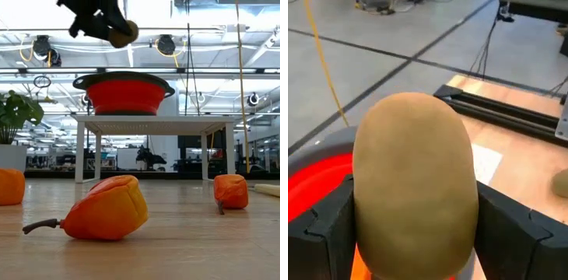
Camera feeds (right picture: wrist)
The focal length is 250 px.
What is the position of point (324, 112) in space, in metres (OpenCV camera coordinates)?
(-0.923, -0.247, 2.132)

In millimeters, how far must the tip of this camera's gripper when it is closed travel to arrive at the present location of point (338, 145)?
178

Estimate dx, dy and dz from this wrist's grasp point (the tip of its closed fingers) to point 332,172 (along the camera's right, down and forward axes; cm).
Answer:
(-9.9, 1.5, 15.6)

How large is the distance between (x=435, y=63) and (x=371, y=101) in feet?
3.122

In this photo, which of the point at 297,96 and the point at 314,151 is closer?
the point at 314,151

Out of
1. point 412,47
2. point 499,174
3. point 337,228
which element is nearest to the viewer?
point 337,228

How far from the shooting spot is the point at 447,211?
0.266 ft

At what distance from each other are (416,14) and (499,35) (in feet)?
4.781

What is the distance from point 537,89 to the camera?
243.4 cm

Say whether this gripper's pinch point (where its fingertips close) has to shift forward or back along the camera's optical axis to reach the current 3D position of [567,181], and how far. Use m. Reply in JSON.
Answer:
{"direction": "forward", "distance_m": 0.371}

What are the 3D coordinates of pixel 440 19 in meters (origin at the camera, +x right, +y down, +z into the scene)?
(0.181, -1.823, 3.895)

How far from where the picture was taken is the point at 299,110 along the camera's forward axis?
2.146 m

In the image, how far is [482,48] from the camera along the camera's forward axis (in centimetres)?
310.4

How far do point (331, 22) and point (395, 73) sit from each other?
2164 millimetres

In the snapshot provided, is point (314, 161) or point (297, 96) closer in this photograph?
point (314, 161)

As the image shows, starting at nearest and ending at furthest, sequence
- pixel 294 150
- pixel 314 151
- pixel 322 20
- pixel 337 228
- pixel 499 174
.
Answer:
pixel 337 228, pixel 314 151, pixel 499 174, pixel 294 150, pixel 322 20

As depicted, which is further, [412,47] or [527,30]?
[527,30]

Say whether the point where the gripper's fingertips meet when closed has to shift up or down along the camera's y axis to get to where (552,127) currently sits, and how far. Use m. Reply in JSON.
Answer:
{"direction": "up", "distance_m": 0.049}

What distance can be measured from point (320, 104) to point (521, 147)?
6.764 feet

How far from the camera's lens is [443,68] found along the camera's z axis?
107.32 inches

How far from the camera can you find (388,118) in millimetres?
83

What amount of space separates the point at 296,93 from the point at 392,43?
1.460 meters

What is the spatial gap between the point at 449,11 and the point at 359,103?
2.827 m

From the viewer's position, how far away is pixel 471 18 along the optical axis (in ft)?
12.872

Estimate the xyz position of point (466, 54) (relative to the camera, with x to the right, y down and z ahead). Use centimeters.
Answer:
(42.5, -97.2, 297.7)

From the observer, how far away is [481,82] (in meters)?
0.796

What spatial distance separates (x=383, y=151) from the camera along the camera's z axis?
80 mm
